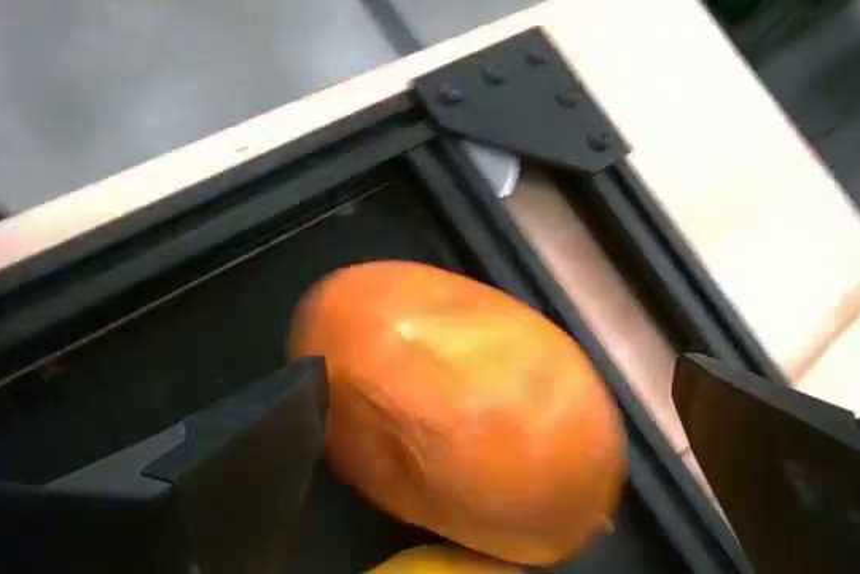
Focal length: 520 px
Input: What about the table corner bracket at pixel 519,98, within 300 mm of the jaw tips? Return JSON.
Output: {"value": true}
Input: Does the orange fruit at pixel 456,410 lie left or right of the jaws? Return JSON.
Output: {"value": "left"}
